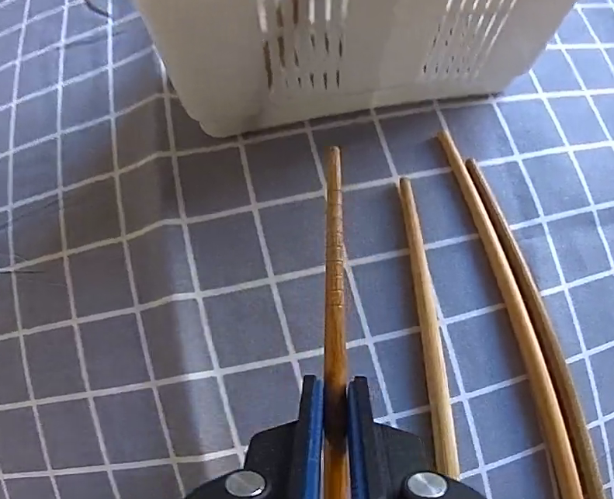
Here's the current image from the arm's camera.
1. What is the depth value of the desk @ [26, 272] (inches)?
6.6 inches from the camera.
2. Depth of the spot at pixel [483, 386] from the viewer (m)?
About 0.155 meters.
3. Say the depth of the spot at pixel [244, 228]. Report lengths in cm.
17.1 centimeters.
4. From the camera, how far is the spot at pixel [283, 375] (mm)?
The depth is 157 millimeters.
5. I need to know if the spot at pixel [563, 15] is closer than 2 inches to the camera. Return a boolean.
False
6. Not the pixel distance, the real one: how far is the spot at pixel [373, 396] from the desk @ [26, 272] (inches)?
I get 5.6 inches.
